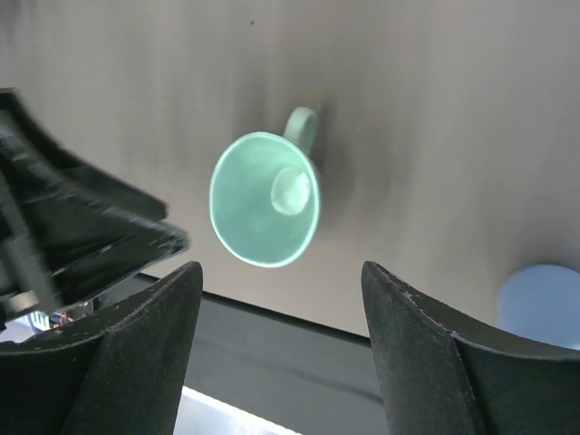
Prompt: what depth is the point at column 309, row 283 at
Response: 316 mm

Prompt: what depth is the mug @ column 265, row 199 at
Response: 302 mm

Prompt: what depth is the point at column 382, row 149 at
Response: 266 mm

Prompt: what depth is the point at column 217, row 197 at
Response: 267 mm

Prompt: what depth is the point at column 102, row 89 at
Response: 369 mm

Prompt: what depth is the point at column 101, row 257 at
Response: 200 mm

